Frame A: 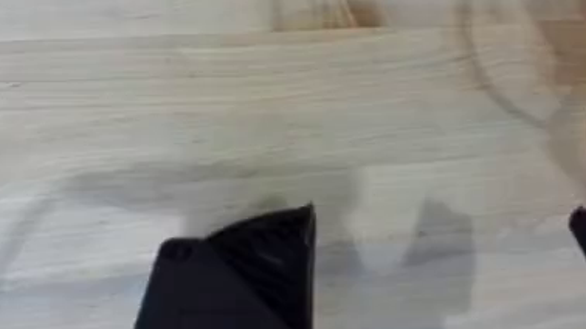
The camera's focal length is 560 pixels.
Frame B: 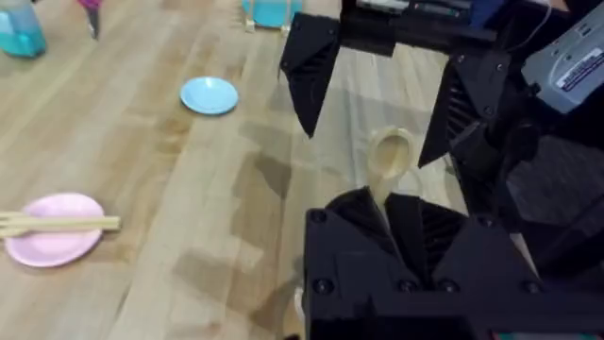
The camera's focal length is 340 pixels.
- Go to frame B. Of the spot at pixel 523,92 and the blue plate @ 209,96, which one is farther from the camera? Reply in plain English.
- The blue plate @ 209,96 is farther.
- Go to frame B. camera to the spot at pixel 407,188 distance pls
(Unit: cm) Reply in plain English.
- I'd say 46.3 centimeters.
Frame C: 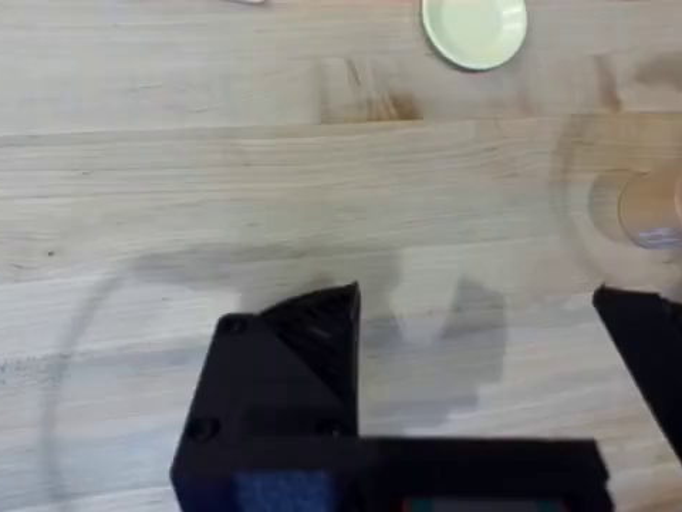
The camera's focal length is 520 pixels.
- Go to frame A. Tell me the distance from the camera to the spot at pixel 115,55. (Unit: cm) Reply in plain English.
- Approximately 34.7 centimeters.
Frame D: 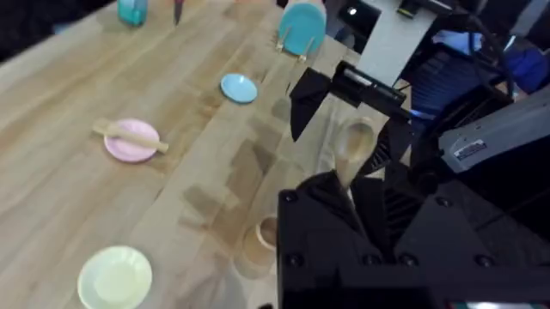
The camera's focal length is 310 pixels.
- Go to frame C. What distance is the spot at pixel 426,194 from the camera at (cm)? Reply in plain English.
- I'd estimate 37.1 centimeters.
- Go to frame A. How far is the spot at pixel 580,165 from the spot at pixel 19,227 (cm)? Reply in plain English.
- They're about 36.7 centimeters apart.
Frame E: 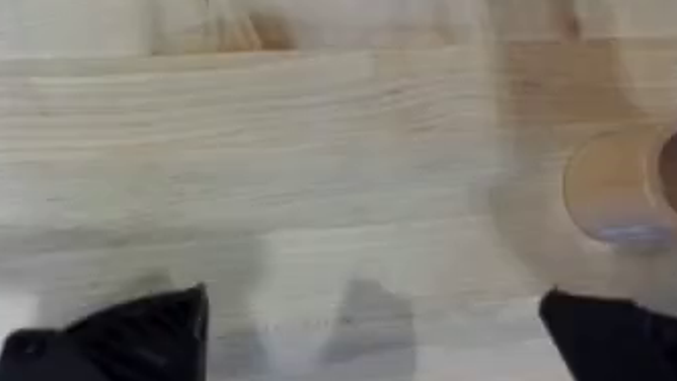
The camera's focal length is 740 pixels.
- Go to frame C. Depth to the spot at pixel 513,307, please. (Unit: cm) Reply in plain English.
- I'd say 37.7 centimeters.
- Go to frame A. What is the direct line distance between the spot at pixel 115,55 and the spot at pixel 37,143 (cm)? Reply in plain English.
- Looks like 6.9 centimeters.
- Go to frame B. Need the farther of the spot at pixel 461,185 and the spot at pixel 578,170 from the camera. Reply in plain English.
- Farther: the spot at pixel 578,170
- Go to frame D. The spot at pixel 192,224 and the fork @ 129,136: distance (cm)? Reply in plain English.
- Roughly 17.1 centimeters.
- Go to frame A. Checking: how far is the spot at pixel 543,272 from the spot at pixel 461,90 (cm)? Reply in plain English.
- Best guess: 13.7 centimeters.
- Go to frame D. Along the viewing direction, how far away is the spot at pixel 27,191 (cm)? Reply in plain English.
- Roughly 40.4 centimeters from the viewpoint.
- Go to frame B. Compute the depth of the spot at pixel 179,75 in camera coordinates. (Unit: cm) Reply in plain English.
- It's roughly 52.7 centimeters from the lens.
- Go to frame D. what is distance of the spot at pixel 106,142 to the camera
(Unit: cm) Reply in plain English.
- Roughly 47.3 centimeters.
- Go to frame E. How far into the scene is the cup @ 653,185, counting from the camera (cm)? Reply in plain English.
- The cup @ 653,185 sits about 37.7 centimeters away.
